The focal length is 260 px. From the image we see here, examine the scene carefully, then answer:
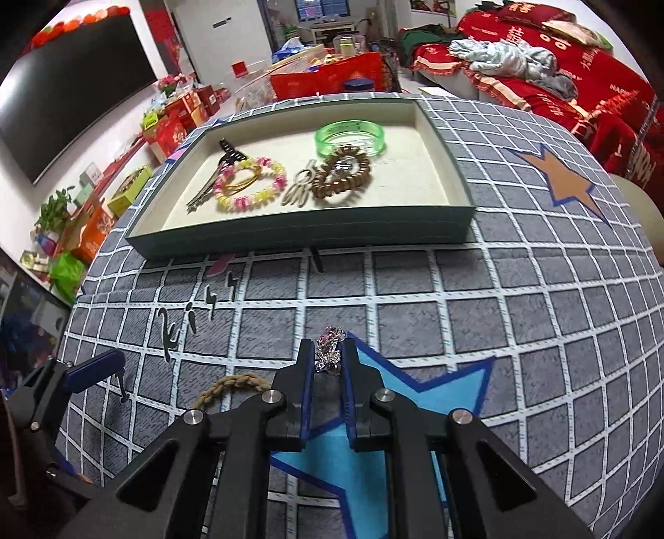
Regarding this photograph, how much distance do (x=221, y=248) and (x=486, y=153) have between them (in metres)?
0.289

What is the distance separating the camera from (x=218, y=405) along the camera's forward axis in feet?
0.430

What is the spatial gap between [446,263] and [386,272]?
0.042 m

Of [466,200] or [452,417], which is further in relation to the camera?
[466,200]

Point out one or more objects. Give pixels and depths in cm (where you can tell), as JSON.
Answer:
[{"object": "pink sparkly ring", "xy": [329, 350]}, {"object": "desk", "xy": [540, 315], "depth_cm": 12.3}]

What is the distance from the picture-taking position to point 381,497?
0.093m

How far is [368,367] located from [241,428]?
0.179ft

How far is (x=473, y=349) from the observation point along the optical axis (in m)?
0.124

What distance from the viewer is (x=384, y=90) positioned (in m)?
0.679

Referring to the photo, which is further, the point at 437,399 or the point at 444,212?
the point at 444,212

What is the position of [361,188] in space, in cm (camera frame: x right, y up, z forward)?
(3.0, 7.9, 20.1)

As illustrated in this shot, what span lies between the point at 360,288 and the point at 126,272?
238 mm

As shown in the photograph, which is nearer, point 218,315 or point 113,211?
point 218,315

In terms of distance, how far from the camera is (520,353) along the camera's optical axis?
11.5 cm

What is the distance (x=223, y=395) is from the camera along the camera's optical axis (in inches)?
5.29

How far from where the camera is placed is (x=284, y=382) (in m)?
0.089

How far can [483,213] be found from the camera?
0.173 m

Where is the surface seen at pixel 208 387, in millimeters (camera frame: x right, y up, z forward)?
(-73, -65, 138)
